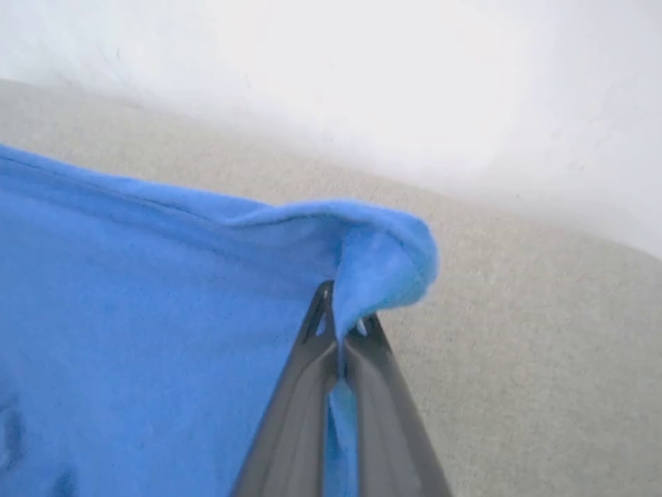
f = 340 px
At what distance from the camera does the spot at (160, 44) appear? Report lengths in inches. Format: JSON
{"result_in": 18.9}
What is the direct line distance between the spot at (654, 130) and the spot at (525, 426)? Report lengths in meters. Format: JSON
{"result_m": 0.334}
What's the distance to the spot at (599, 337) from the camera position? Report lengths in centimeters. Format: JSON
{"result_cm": 27.0}
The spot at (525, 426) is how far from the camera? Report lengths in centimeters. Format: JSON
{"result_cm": 23.1}
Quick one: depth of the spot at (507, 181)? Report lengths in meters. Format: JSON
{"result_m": 0.453}
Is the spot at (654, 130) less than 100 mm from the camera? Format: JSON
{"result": false}
